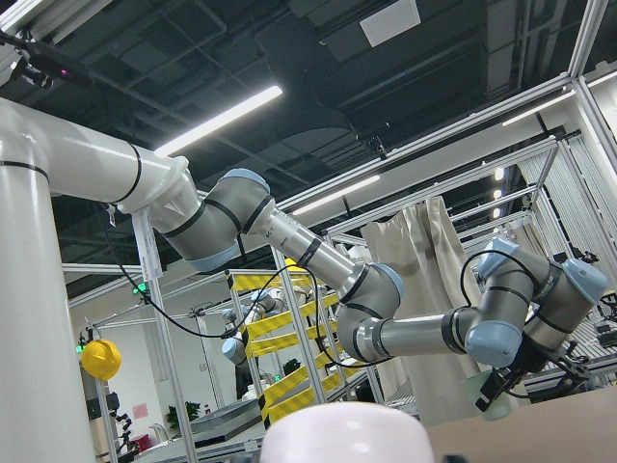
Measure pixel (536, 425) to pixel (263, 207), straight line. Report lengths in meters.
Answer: 0.92 metres
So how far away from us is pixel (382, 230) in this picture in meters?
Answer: 2.22 metres
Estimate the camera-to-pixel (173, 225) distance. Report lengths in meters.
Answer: 0.93 metres
